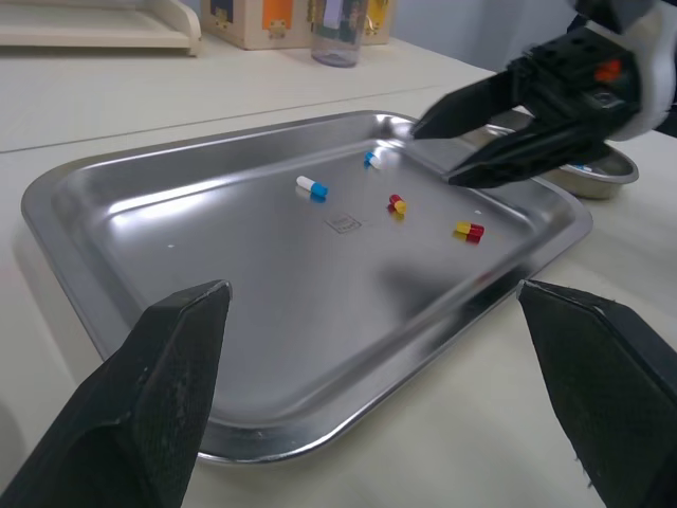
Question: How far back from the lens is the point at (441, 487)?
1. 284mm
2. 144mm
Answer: 2

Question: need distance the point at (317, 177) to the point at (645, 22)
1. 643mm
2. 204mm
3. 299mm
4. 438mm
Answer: 2

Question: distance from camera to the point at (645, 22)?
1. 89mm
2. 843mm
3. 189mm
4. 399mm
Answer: 3

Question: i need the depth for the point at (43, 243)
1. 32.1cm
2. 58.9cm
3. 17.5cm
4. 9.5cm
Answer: 3

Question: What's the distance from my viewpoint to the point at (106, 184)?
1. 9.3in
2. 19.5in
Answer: 1

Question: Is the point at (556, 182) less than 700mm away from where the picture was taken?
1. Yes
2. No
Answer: 1

